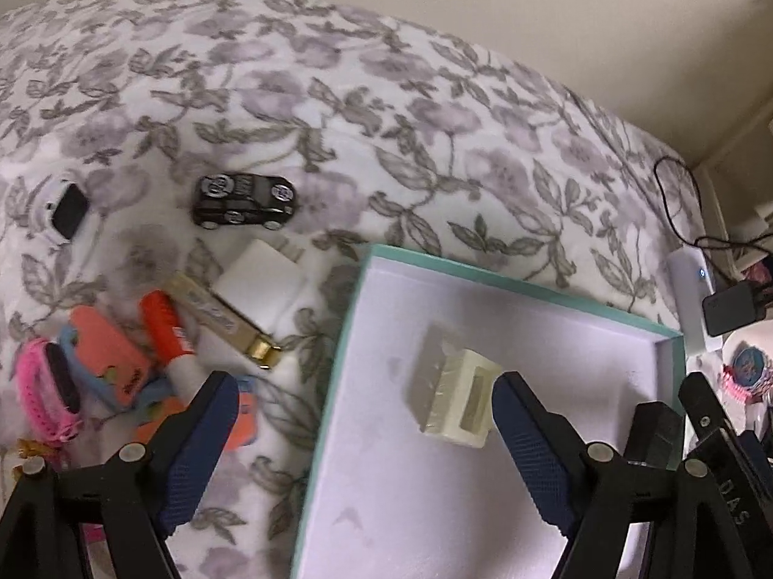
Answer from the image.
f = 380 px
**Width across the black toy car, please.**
Roughly 3.3 cm.

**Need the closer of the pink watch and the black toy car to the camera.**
The pink watch.

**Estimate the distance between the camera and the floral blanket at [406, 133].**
Roughly 29.5 cm.

